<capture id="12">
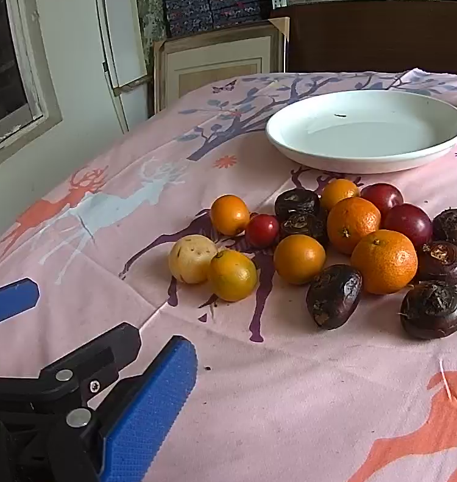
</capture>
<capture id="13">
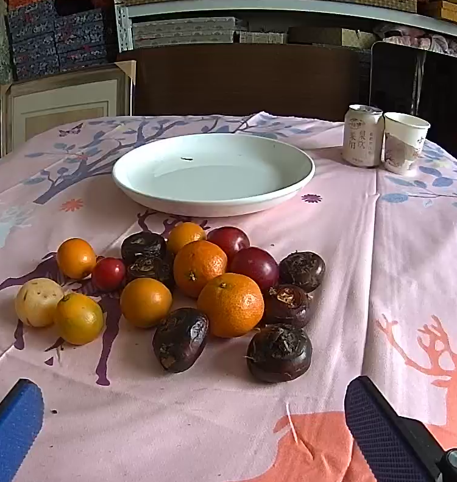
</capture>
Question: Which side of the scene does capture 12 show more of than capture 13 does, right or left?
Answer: left

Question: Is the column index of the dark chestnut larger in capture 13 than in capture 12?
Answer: no

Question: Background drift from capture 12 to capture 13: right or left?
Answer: left

